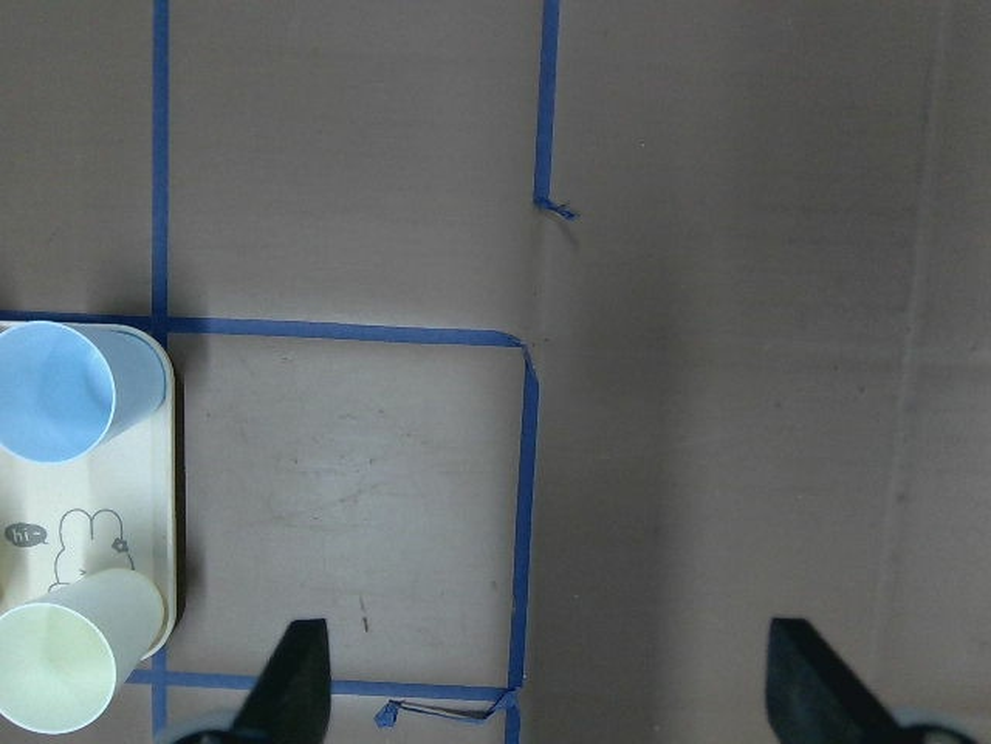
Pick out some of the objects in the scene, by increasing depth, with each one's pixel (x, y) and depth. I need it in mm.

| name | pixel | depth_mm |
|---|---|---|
| light blue cup | [65, 391] | 448 |
| white tray | [112, 506] | 471 |

